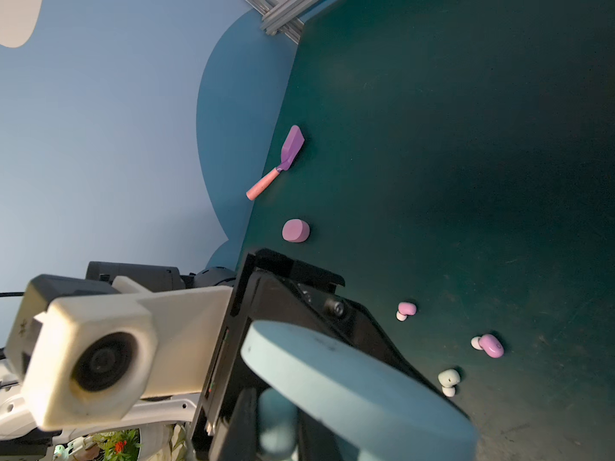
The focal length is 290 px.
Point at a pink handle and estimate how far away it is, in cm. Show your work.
Position in the image: (254, 191)
Edge pixels: (248, 197), (279, 169)
Span in pixels = √((279 − 248)² + (197 − 169)²) = 42 px
Real span ≈ 10.1 cm
Distance from the camera = focal length × real span ÷ span in pixels = 290 × 10.1 ÷ 42 = 69.7 cm
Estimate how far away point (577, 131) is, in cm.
28.5
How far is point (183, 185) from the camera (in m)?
0.707
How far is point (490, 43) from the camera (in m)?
0.371
